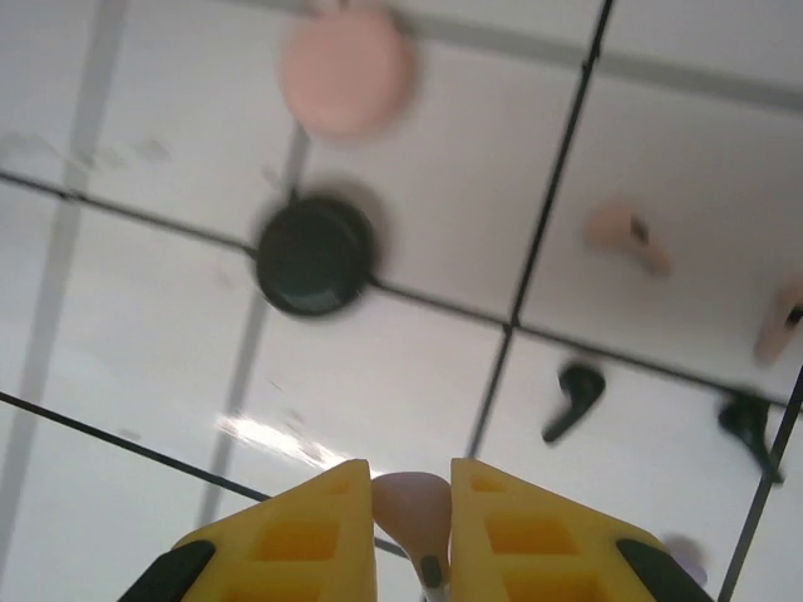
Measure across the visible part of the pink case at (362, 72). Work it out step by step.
Physical size ≈ 5.2 cm
Endpoints: (280, 72), (418, 72)
Size in pixels = 418 - 280 = 138 px
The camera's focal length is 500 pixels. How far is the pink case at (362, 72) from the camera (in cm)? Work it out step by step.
Distance from the camera = focal length * physical size / size in pixels = 500 * 5.2 / 138 = 18.8 cm
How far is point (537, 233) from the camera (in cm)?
18.4
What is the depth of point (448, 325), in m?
0.19
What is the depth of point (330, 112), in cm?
17.7
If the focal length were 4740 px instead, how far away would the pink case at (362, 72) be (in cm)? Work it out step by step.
Distance from the camera = focal length * physical size / size in pixels = 4740 * 5.2 / 138 = 178.6 cm
